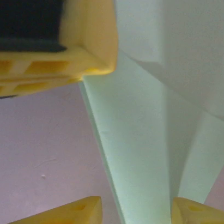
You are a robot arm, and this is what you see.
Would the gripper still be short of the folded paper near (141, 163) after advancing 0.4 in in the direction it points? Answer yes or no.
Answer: Yes.
